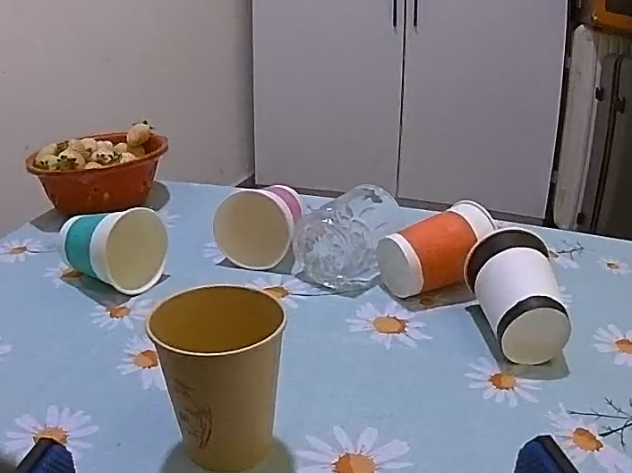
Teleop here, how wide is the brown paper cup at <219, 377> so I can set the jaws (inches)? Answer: approx. 2.2 inches
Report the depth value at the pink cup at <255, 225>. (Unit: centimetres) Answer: approx. 50.4 centimetres
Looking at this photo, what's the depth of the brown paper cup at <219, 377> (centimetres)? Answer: approx. 25.6 centimetres
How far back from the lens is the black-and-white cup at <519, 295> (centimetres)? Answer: approx. 36.4 centimetres
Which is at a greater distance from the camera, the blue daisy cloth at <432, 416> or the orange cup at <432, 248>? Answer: the orange cup
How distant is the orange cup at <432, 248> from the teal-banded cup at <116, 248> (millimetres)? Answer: approx. 263 millimetres
